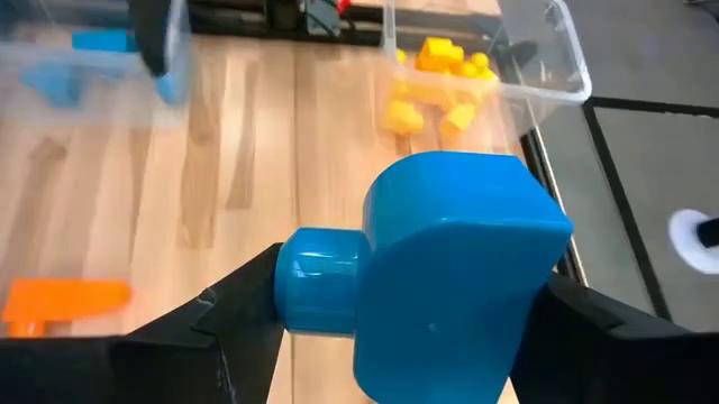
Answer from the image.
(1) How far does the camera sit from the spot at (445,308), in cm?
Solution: 7.6
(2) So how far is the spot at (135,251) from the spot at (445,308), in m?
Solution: 0.434
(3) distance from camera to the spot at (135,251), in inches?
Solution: 16.3
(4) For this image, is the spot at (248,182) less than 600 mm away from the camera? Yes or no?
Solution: yes
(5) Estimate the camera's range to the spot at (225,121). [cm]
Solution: 50.0
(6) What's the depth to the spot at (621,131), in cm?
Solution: 184.1
